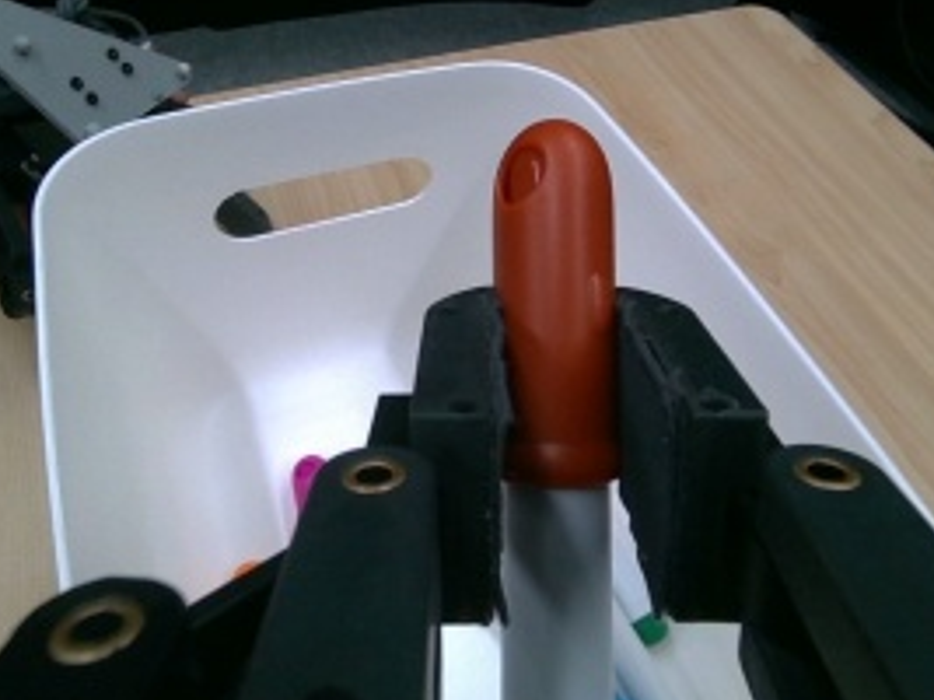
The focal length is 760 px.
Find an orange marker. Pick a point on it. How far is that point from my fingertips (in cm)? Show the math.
Where the fingertips would meet: at (548, 342), depth ≈ 11.2 cm
Orange marker: at (554, 187), depth ≈ 10.8 cm
Ahead = object depth − fingertip depth = 10.8 − 11.2 = -0.4 cm
Right of the fingertips ≈ 0.1 cm
Down from the fingertips ≈ -2.2 cm
Distance = √(ahead² + right² + down²) = √((-0.4)² + 0.1² + (-2.2)²) = 2.2 cm
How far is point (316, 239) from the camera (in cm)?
30.0
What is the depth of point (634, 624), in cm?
28.1
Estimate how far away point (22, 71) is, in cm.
25.9
